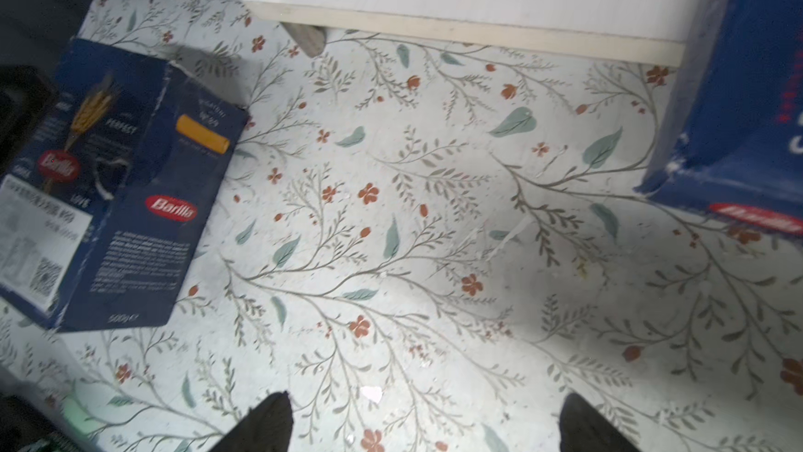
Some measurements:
If you compare the narrow Barilla spaghetti box at (767,156) and the long spaghetti box at (111,182), the one nearest the gripper jaws is the narrow Barilla spaghetti box.
